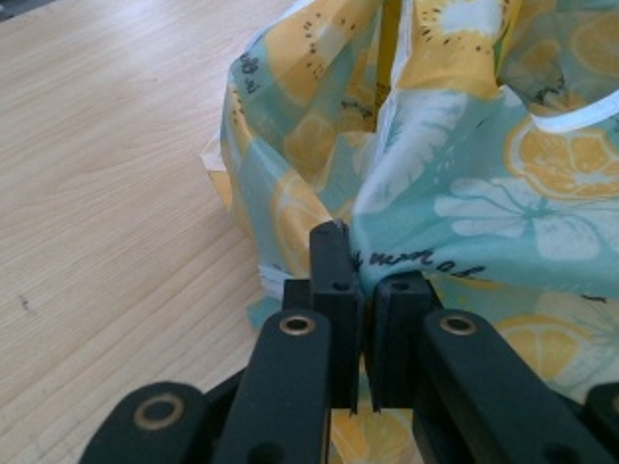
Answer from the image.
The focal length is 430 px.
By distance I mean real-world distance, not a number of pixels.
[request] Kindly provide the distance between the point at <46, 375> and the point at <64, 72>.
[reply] around 248 mm
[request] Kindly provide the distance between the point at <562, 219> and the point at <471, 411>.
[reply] around 56 mm
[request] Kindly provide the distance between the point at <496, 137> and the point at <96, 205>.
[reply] around 224 mm
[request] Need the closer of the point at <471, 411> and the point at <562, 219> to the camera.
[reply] the point at <471, 411>
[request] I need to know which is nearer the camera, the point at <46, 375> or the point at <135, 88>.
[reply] the point at <46, 375>
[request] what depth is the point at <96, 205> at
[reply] around 248 mm
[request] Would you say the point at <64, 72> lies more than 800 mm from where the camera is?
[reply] no
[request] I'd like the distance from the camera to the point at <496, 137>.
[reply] around 99 mm
